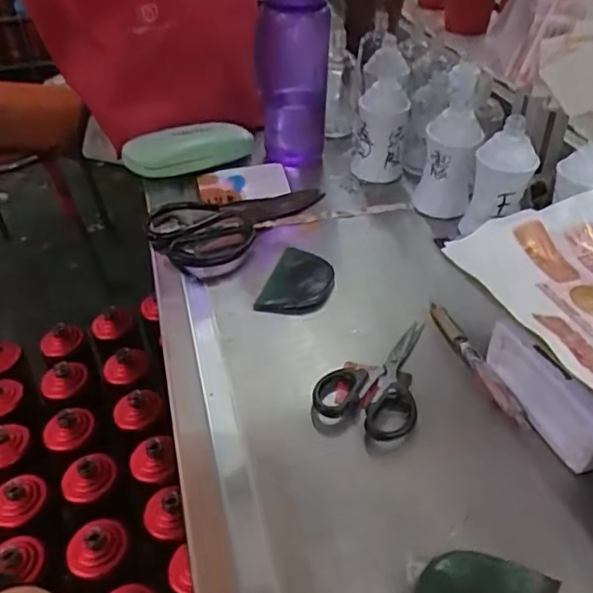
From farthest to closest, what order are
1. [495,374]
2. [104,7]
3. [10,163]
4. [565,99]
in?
[10,163]
[104,7]
[565,99]
[495,374]

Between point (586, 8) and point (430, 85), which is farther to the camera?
point (430, 85)

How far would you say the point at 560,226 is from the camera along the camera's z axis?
0.512 meters

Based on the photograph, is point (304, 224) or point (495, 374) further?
point (304, 224)

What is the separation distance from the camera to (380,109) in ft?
2.107

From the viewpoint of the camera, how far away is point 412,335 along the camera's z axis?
482mm

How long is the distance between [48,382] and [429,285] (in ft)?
2.384

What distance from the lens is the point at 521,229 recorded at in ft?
1.621

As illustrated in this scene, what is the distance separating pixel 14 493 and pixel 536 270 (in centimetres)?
75.6

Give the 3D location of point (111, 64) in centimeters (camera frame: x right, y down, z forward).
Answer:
(-21.7, -27.2, 70.4)

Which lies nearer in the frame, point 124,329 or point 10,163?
point 124,329

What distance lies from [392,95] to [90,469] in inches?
25.21

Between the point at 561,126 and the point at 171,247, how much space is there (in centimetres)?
39.8

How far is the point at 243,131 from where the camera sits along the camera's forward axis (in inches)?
28.84

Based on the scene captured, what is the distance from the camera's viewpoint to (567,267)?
0.476 meters

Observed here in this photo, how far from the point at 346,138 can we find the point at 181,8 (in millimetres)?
275

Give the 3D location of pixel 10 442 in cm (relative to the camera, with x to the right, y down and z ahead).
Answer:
(-42.8, 21.8, 90.6)

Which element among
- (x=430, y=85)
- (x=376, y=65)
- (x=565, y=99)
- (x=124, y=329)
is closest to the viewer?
(x=565, y=99)

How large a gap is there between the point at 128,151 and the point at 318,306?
27.9 centimetres

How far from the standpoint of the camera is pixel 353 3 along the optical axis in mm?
810

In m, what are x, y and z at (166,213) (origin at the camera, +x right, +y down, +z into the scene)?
(-0.129, -0.083, 0.596)

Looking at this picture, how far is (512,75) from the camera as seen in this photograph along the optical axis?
49.8 cm

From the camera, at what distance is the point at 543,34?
46.8 centimetres
